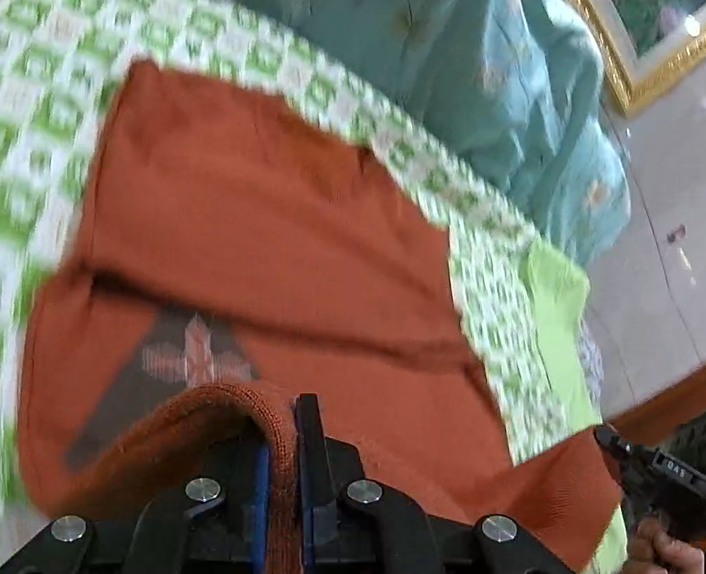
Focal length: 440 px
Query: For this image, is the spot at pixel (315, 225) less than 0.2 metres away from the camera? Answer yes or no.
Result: no
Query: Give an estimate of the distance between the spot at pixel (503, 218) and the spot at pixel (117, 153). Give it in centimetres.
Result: It comes to 66.3 centimetres.
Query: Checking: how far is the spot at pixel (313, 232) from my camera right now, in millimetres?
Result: Maybe 404 millimetres.
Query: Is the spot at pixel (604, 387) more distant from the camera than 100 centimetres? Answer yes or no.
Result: yes
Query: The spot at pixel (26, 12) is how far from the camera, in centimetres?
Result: That's 23.5 centimetres.
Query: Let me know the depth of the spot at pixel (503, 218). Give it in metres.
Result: Around 0.759 metres.
